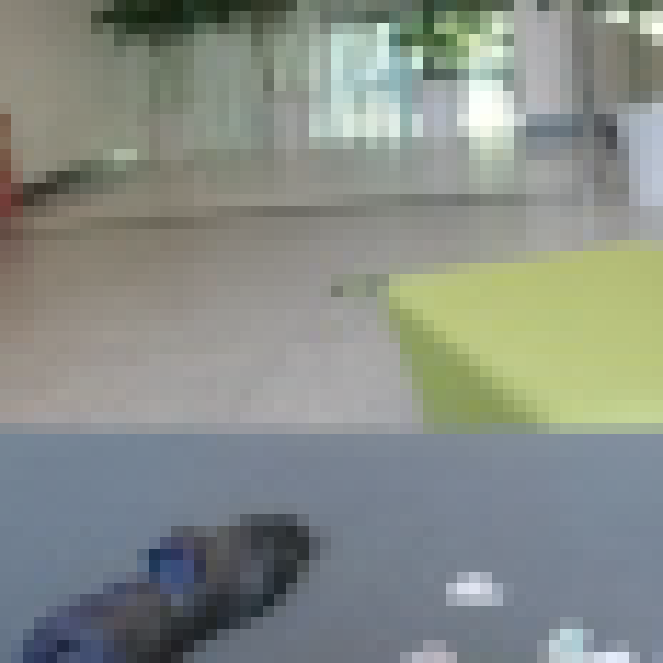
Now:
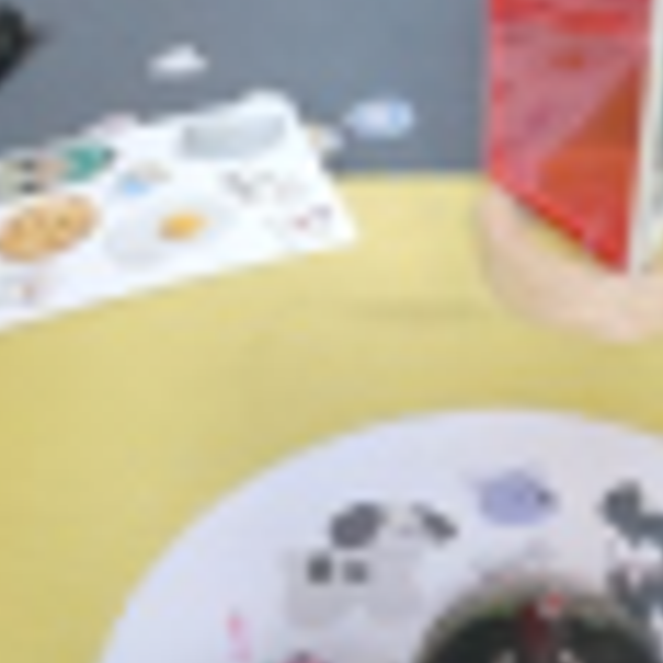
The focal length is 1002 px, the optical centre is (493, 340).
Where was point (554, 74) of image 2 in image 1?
out of view
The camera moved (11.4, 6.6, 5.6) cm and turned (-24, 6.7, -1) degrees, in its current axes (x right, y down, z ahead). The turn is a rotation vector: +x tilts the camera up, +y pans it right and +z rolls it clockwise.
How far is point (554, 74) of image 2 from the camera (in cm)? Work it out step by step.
Match in image 1: out of view, so can't triangulate
Depth ≈ 33.6 cm
